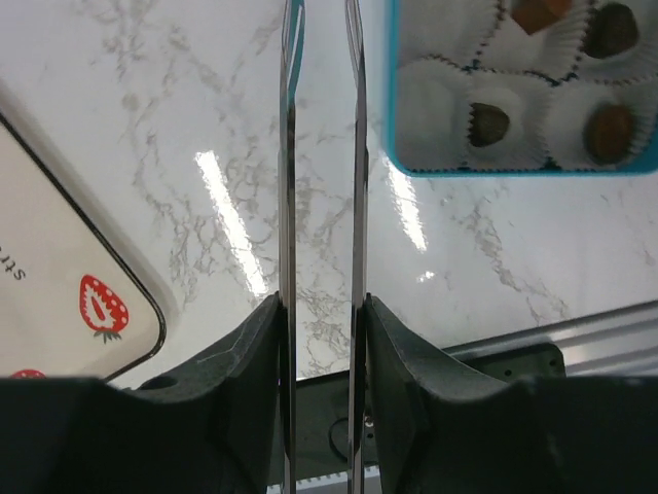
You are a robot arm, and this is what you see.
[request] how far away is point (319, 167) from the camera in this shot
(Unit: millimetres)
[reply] 320mm
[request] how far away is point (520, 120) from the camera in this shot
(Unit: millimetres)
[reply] 294mm
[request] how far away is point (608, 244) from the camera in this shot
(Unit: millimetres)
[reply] 330mm
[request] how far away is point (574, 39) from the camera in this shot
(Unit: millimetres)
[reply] 258mm
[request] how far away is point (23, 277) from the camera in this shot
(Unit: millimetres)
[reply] 363mm
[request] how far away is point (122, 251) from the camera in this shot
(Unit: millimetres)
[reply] 352mm
